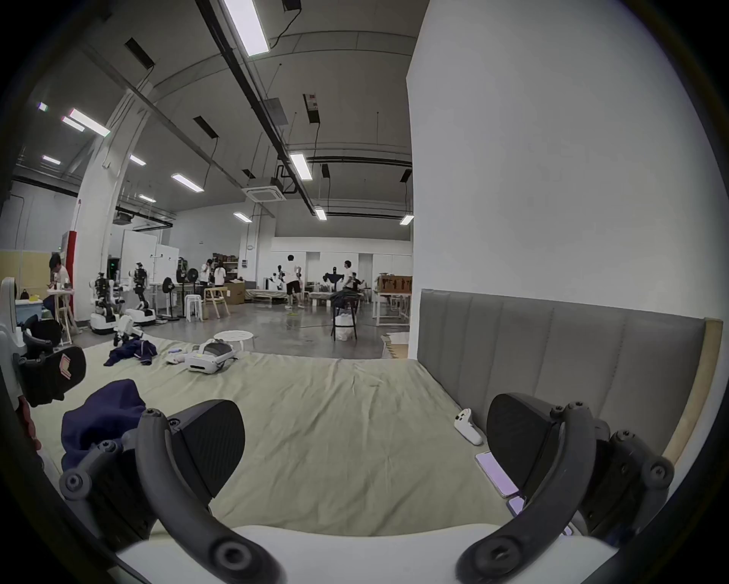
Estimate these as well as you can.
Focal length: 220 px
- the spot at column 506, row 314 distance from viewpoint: 0.447 m
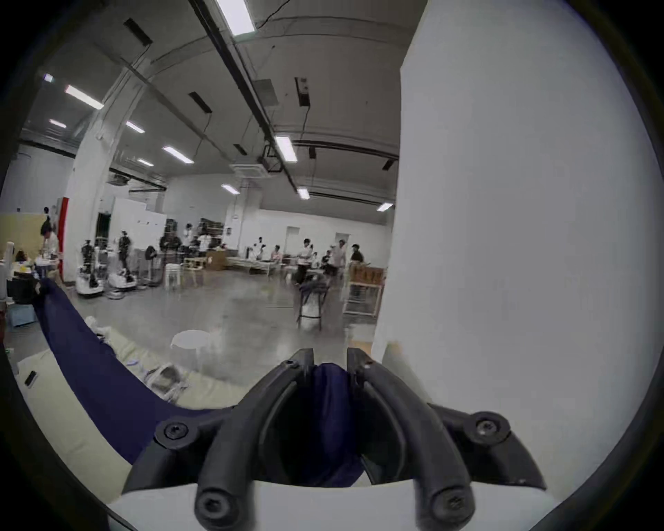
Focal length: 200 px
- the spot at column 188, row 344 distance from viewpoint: 1.103 m
